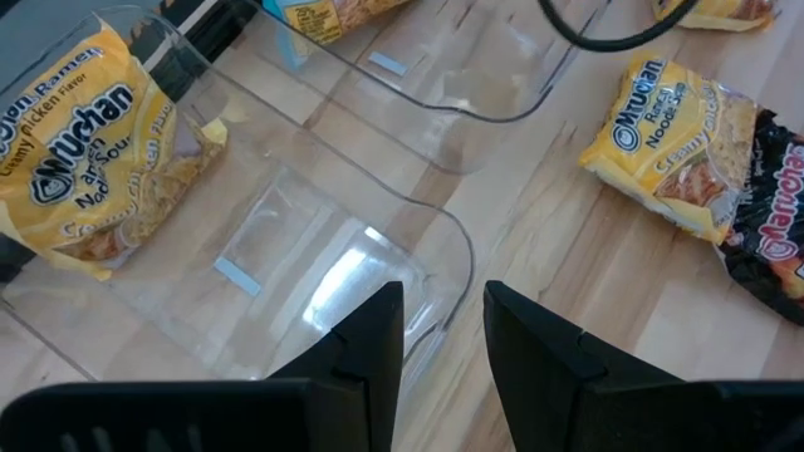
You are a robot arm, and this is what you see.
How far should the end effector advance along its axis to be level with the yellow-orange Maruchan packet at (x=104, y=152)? About 13.2 cm
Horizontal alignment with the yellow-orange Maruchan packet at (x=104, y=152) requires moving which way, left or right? Left
